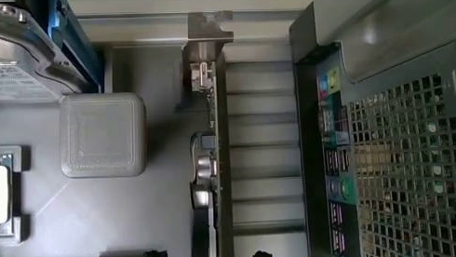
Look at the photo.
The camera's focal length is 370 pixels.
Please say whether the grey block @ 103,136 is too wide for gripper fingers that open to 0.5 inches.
yes
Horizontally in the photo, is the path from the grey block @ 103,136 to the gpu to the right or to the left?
right
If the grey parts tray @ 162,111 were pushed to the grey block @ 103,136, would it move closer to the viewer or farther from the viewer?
closer
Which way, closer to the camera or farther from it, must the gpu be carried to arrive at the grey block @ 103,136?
closer
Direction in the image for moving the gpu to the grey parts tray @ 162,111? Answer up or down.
up
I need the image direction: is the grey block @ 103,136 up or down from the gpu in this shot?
up
